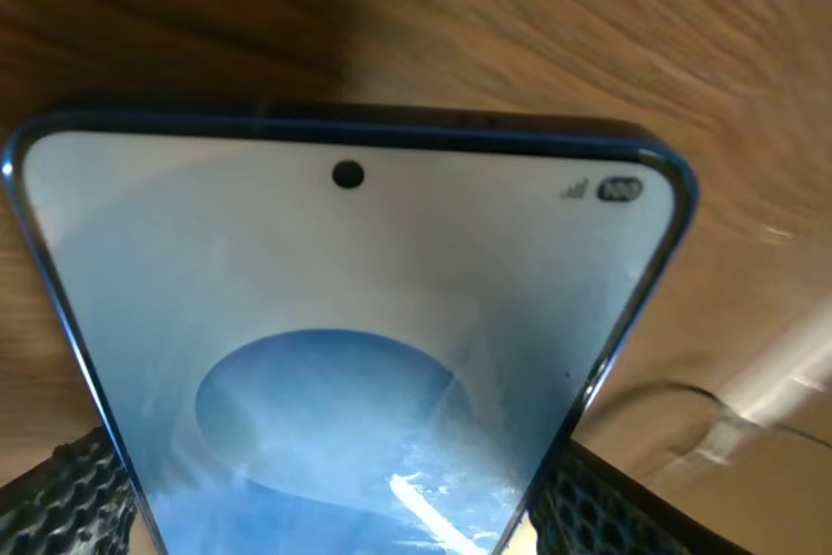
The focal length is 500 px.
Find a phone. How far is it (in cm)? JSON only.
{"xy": [350, 278], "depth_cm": 5.9}
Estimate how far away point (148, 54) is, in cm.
5.9
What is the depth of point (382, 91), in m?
0.078
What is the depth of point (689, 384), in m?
0.329
